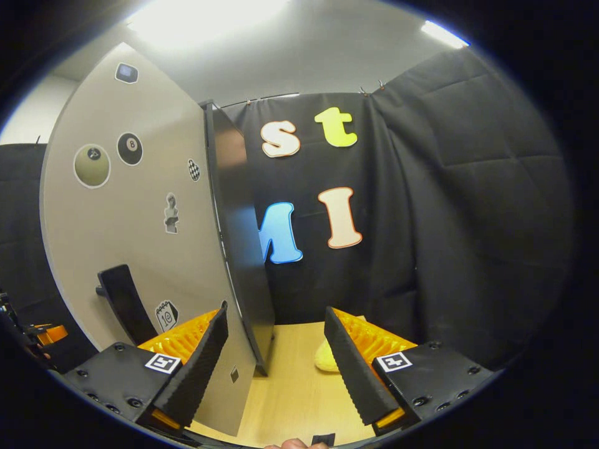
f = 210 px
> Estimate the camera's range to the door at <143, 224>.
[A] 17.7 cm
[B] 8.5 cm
A
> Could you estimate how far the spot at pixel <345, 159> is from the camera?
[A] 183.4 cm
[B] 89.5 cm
B
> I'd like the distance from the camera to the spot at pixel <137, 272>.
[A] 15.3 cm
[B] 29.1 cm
A
